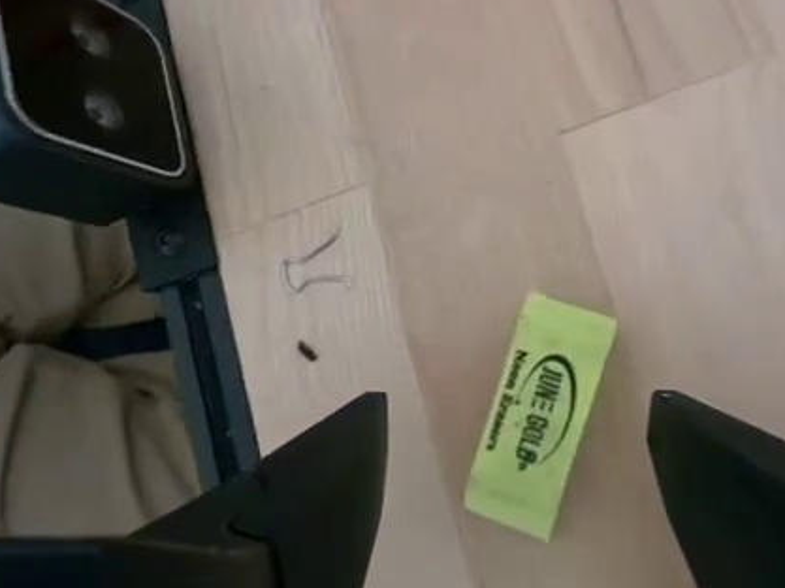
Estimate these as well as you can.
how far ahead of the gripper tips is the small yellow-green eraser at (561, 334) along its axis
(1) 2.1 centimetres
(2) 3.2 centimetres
(1)
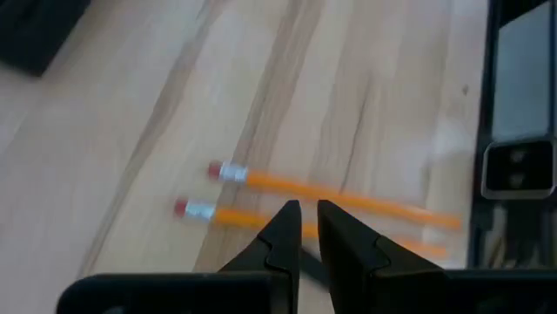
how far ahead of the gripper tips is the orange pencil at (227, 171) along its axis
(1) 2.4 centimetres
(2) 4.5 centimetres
(2)
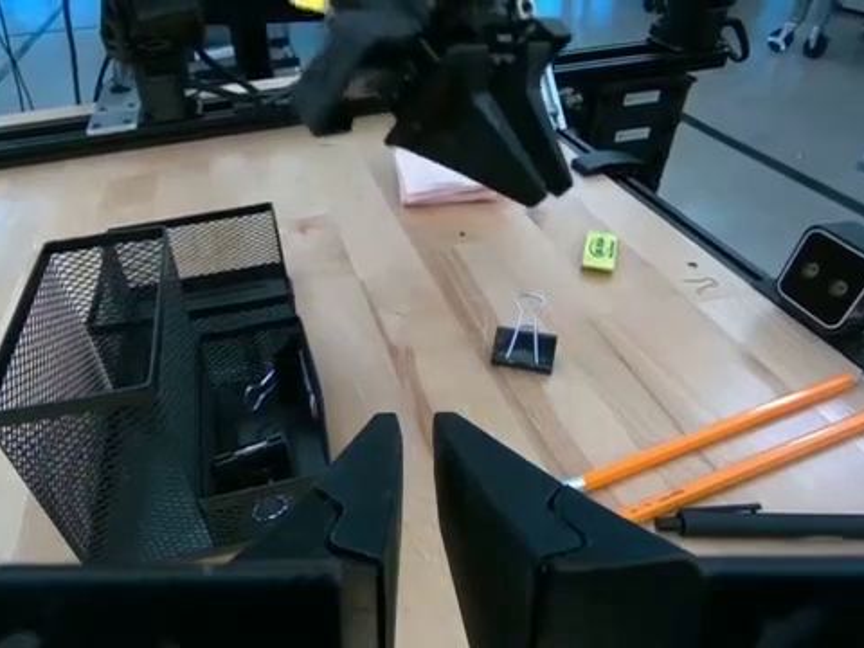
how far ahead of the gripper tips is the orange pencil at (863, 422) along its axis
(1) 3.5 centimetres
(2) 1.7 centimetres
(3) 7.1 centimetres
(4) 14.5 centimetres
(4)
